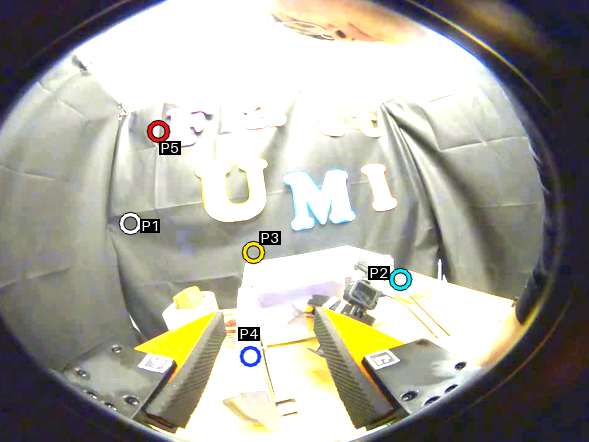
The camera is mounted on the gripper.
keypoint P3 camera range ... 908 millimeters
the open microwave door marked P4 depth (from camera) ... 184 millimeters
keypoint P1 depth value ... 695 millimeters
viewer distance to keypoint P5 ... 809 millimeters
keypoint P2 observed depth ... 946 millimeters
